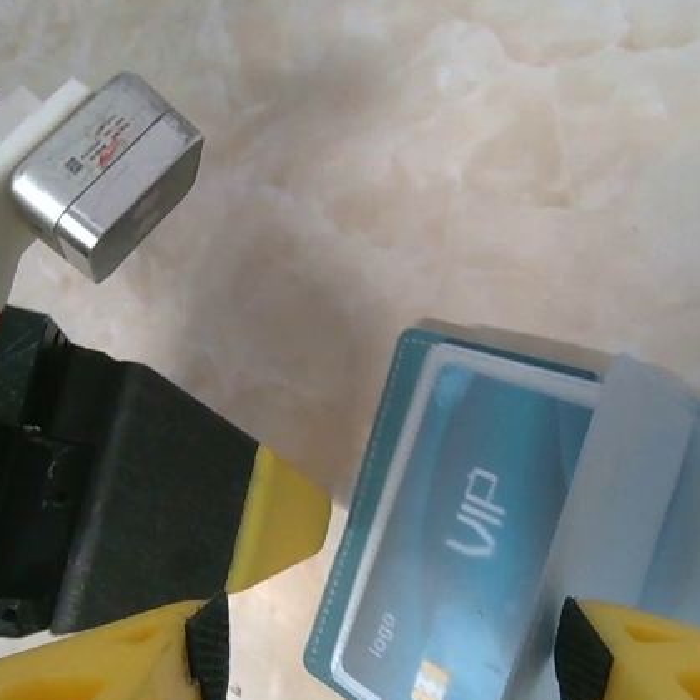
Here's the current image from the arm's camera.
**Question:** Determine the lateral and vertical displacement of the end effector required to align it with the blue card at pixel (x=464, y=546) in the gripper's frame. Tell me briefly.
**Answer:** Shift 1.8cm to the right and 3.0cm down.

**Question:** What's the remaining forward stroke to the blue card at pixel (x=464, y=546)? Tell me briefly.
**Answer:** 5.5cm along the approach axis.

